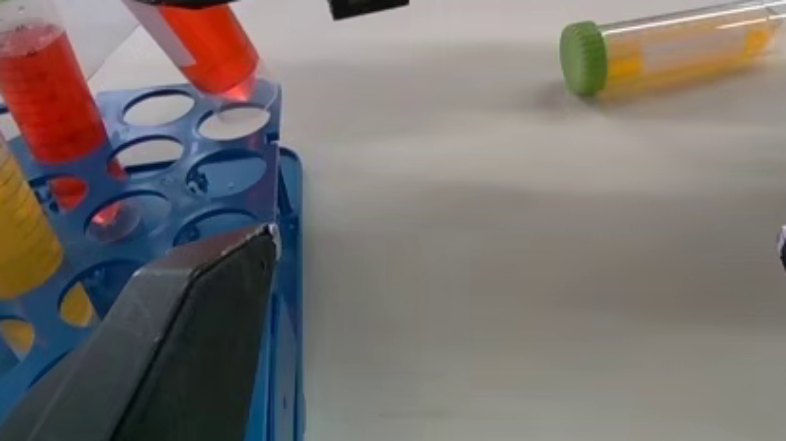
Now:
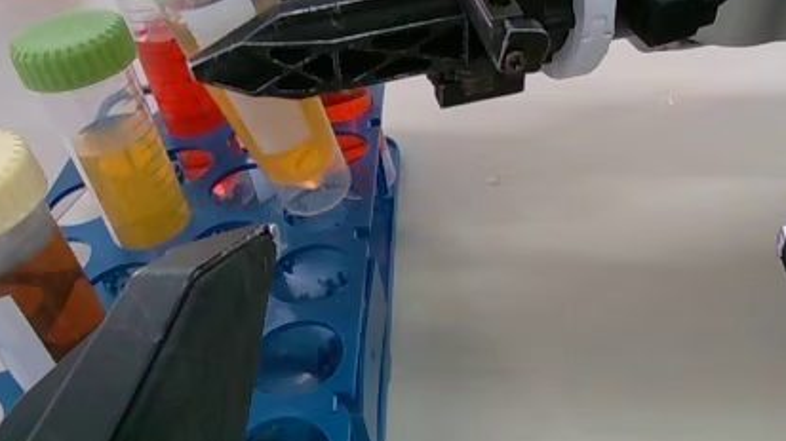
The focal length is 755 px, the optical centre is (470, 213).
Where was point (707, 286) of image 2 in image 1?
[643, 306]
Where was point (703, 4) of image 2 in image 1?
moved
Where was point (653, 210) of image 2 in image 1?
[585, 222]
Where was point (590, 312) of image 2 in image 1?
[521, 341]
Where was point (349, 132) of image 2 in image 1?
[245, 149]
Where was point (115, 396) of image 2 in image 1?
on the gripper
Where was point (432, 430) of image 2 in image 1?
out of view
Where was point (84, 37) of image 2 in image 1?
out of view
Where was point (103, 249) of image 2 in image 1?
out of view
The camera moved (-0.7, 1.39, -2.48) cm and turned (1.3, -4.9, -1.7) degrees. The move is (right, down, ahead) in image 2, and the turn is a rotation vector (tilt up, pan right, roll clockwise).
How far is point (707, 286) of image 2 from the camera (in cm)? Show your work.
Same point in image 1: (643, 306)
Lens distortion: small
Without the rotation = (643, 306) rotated by (-1.3, 4.9, 1.7) degrees = (710, 332)
Disparity in y = 332 - 286 = 46 px
Pixels from centre = 332 - 213 = 119 px
Depth = (focal length * move down - pixels from centre * move ahead) / disparity = (755 * 1.39 - 119 * (-2.48)) / 46 = (1049.45 - (-295.12)) / 46 = 1344.57 / 46 = 29.2 cm
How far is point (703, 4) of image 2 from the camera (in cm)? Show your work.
Same point in image 1: it moved, so can't triangulate
Depth by eye ~ 22.0 cm
